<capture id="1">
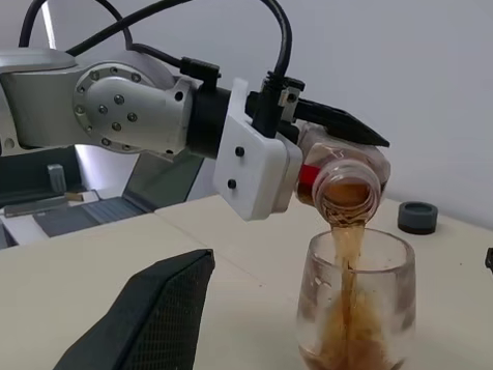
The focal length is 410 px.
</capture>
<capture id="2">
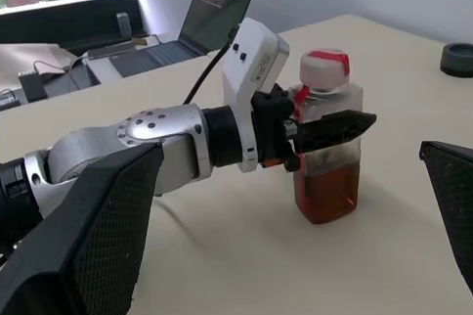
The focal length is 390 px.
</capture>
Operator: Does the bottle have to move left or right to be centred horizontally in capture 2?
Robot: Left.
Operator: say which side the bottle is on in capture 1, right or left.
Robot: Right.
